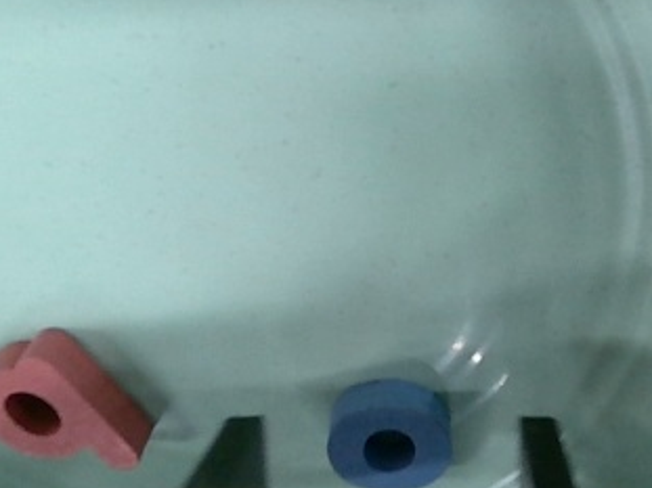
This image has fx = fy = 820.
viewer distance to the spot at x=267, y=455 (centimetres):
17.7
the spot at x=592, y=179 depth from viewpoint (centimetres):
13.2
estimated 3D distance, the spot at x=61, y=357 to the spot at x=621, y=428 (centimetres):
10.7
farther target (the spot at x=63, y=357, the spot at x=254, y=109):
spot at x=63, y=357
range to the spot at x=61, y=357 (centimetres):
16.6
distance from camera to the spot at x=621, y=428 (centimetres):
14.9
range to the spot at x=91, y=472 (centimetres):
18.3
